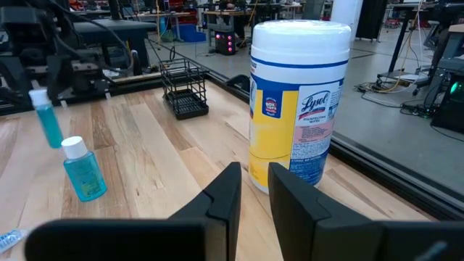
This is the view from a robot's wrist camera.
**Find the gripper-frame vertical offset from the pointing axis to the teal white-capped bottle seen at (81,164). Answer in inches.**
3.4 inches down

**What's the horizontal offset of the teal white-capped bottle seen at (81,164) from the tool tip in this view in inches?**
7.9 inches left

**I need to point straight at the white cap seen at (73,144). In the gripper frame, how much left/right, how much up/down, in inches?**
8.0 inches left; 2.3 inches down

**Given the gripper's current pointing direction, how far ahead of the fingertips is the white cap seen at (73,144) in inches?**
Approx. 6.3 inches

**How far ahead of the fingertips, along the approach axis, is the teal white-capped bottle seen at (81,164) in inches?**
Approx. 6.4 inches

